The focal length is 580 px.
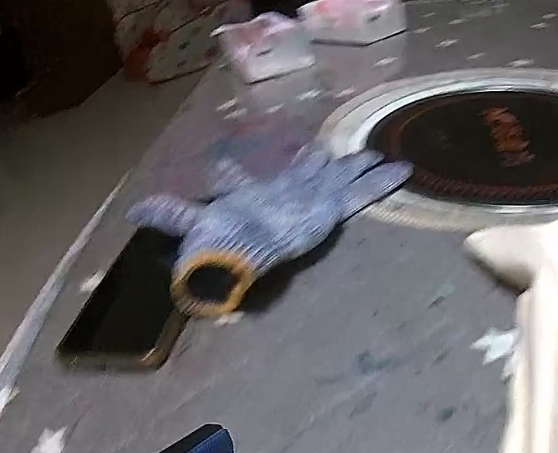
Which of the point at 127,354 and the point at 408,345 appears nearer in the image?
the point at 408,345

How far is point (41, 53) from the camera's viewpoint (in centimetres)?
344.0

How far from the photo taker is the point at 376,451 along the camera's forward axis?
0.727ft

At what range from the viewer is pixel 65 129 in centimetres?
318.2

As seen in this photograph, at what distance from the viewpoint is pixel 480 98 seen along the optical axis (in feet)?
1.714

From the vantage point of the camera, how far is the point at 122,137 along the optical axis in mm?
2740

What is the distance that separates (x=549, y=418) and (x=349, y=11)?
2.135 feet

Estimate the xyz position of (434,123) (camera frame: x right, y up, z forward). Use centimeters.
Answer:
(13.4, 9.3, 49.0)

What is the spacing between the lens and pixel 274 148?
0.507 meters

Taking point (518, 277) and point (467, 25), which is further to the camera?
point (467, 25)

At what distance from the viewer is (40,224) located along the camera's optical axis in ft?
7.106

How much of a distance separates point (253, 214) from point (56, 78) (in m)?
3.611

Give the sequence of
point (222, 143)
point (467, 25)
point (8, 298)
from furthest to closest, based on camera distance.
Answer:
point (8, 298), point (467, 25), point (222, 143)

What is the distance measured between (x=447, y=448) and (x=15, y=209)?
252.3 centimetres

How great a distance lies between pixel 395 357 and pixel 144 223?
0.207m

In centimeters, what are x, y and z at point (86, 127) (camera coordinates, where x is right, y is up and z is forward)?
(-108.8, 55.6, 306.2)

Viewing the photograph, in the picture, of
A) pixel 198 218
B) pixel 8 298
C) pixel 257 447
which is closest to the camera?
pixel 257 447

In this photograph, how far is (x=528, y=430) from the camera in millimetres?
200

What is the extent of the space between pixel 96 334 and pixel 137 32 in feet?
13.070

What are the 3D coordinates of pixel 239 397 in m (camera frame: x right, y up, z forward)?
(-0.021, -0.080, 0.267)

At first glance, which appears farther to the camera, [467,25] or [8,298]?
[8,298]

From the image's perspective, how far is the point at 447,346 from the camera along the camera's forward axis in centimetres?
26.1

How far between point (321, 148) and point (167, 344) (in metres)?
0.231
